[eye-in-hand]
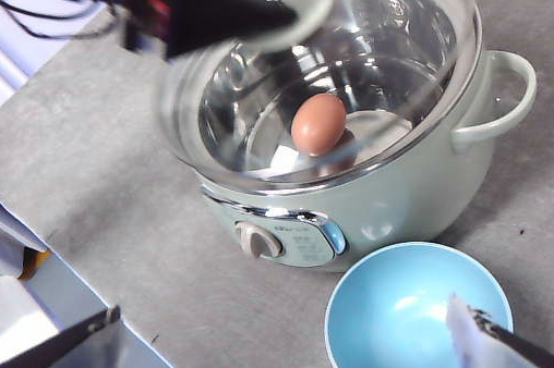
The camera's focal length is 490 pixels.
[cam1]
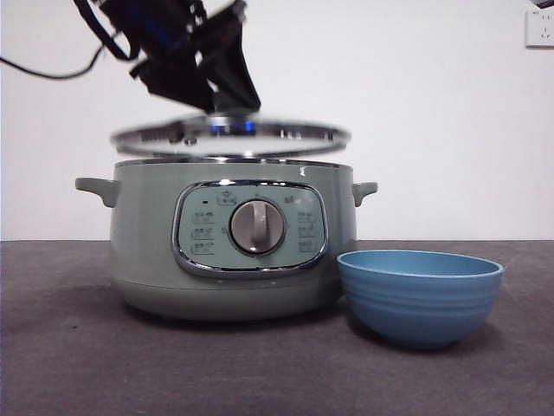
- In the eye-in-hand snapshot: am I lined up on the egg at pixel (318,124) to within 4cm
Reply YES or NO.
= YES
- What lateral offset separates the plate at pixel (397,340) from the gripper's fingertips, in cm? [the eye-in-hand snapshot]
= right: 8.0
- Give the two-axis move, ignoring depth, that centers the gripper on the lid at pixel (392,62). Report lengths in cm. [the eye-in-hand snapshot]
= right: 9.1 and up: 4.8
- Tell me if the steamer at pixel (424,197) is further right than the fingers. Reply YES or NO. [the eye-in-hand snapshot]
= YES
